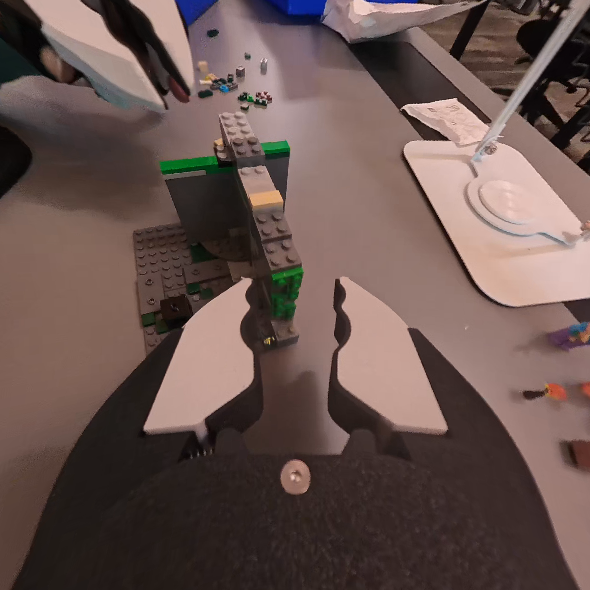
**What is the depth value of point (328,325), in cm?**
19.3 cm

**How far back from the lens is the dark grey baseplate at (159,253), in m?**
0.203 m

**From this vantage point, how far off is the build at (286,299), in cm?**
14.2 cm

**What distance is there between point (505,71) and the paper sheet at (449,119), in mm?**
3170 mm

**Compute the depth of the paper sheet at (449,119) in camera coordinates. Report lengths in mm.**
350 mm

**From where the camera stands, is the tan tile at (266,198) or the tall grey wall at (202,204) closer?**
the tan tile

